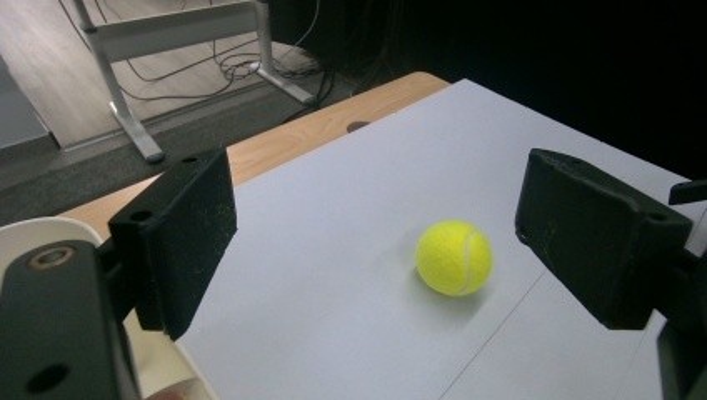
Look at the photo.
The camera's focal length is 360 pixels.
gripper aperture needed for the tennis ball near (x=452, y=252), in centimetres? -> Approx. 6.2 cm.
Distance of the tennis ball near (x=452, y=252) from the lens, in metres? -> Approx. 0.296 m.
